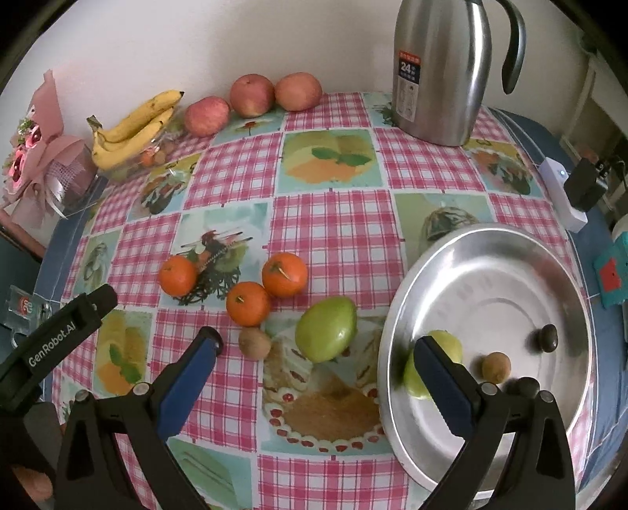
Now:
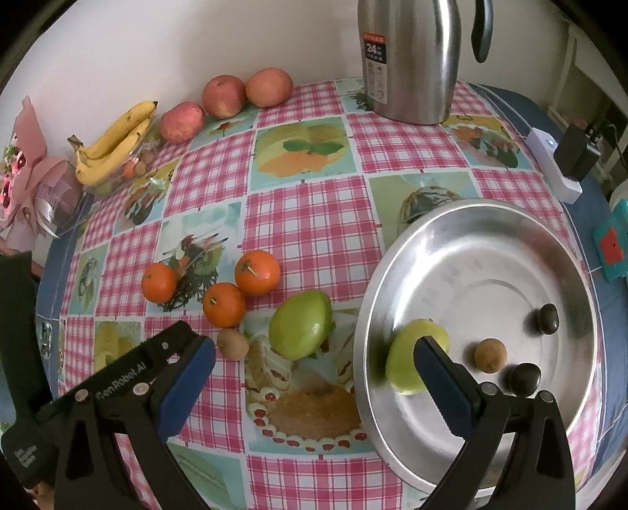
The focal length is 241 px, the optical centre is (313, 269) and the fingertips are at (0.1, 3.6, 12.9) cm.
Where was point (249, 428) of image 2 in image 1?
[263, 427]
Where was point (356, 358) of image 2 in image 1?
[381, 364]
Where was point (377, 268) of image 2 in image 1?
[404, 280]
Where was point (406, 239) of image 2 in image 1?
[430, 256]
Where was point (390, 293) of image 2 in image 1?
[412, 304]
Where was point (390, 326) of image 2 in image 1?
[409, 335]
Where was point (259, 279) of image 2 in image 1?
[289, 282]
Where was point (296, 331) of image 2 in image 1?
[323, 335]
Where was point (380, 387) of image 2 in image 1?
[397, 392]
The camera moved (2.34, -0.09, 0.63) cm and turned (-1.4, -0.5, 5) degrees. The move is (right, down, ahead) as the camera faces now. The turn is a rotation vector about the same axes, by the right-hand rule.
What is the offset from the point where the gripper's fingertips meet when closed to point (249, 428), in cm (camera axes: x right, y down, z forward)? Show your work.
In image 1: (263, 427)
Lens distortion: too large to triangulate
Estimated depth ≈ 15.8 cm
Right of the camera ≈ -5.1 cm
Down from the camera ≈ 12.7 cm
From the fingertips = (right, down, depth) − fingertips = (-5.1, 12.7, 15.8) − (0.1, 3.6, 12.9) = (-5.2, 9.1, 2.9) cm
Is that point where the fingertips would close? no
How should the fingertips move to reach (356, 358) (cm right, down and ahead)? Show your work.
In image 1: (381, 364)
Lens distortion: too large to triangulate
Estimated depth ≈ 13.7 cm
Right of the camera ≈ 2.6 cm
Down from the camera ≈ 5.4 cm
From the fingertips = (right, down, depth) − fingertips = (2.6, 5.4, 13.7) − (0.1, 3.6, 12.9) = (2.5, 1.8, 0.8) cm
Is that point where the fingertips would close? no
